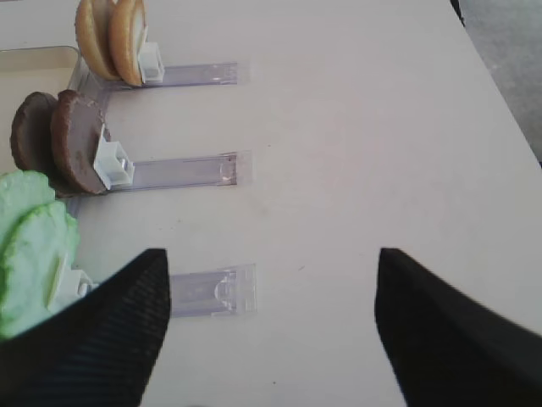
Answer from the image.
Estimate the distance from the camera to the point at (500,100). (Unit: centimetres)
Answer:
About 44.9cm
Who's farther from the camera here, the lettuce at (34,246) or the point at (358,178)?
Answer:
The point at (358,178)
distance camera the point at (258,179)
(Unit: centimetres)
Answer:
About 40.2cm
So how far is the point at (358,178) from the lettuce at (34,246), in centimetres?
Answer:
About 27.3cm
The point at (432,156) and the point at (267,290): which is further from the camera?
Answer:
The point at (432,156)
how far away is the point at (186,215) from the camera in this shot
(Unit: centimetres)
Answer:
About 38.1cm
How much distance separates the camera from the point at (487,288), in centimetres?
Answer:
About 32.9cm
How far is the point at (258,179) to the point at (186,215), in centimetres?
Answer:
About 7.7cm
